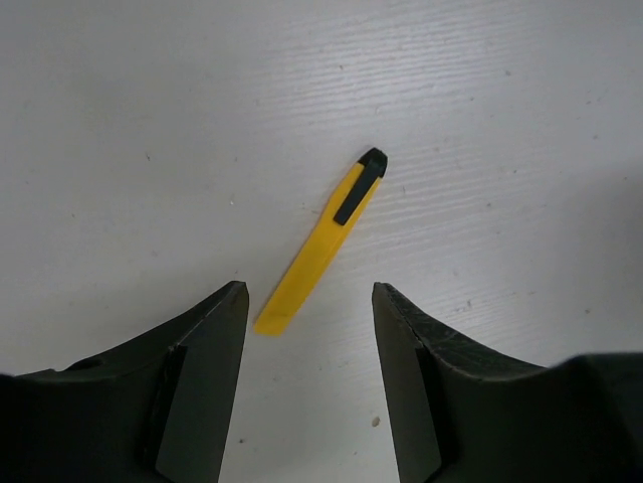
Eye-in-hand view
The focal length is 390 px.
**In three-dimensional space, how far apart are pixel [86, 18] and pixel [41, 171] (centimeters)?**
7 cm

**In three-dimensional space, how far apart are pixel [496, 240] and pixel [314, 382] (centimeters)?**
12 cm

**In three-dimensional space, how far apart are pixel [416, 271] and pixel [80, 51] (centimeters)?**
18 cm

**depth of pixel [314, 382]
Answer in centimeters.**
20 cm

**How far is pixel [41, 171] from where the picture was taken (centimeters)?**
17 cm

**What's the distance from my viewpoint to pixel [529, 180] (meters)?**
0.20 m

